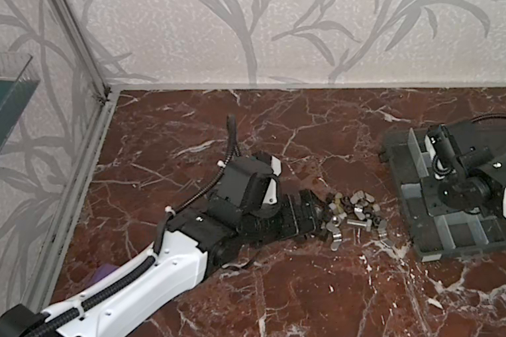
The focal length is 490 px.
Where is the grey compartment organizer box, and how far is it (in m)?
(438, 228), 0.984 m
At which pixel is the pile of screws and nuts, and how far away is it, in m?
(358, 212), 1.001 m
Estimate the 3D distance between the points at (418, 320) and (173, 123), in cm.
70.4
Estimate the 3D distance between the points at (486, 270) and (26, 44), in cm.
101.3
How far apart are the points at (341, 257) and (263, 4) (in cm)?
57.7
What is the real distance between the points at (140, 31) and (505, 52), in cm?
89.2
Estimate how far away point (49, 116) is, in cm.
106.0
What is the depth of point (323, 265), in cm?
94.1
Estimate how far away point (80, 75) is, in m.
1.197
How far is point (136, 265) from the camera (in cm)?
52.7
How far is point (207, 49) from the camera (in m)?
1.199
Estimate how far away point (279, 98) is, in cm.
122.5
